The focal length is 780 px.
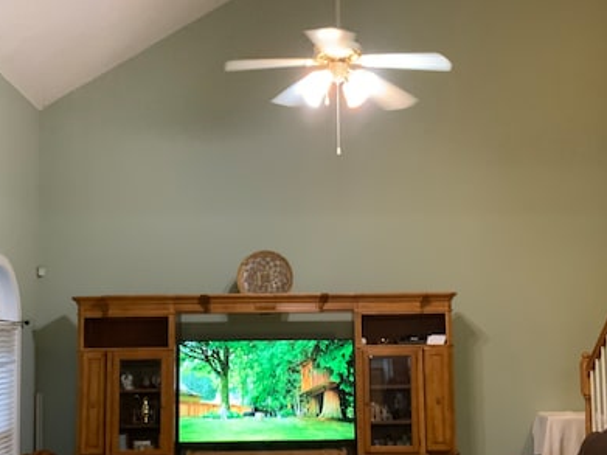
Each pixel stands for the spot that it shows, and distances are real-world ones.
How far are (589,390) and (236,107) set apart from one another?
370 cm

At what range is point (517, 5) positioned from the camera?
23.6 ft

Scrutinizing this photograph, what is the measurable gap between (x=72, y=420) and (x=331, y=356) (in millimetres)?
2289

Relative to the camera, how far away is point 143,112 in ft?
22.6

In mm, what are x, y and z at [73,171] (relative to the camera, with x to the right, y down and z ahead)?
(-2004, -485, 6803)

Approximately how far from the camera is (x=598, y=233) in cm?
696

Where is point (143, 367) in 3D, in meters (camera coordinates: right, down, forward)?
(-1.26, 1.10, 6.08)

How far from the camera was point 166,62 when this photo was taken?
22.8 ft

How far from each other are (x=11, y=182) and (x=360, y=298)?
2882 mm

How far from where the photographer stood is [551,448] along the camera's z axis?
614cm

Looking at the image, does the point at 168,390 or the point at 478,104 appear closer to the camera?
the point at 168,390

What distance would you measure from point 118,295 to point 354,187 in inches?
88.8

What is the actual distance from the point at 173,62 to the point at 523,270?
3589mm

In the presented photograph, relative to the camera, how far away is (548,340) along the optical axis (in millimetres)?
6802

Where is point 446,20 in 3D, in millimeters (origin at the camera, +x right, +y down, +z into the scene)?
(1278, -1845, 7145)

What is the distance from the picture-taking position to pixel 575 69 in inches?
281

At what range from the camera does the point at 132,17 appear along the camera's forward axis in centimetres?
623

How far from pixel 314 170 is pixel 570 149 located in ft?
7.52

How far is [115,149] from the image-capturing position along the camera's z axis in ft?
22.5
